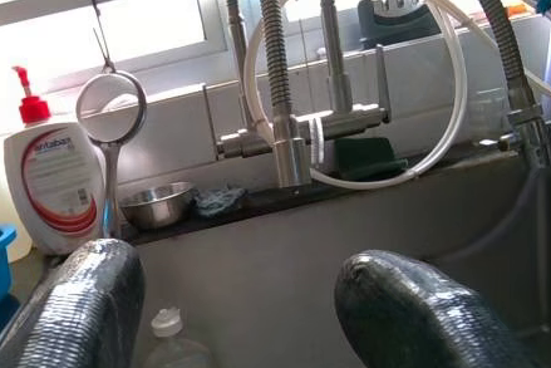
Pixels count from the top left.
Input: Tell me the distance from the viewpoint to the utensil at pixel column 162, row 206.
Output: 20.5 in
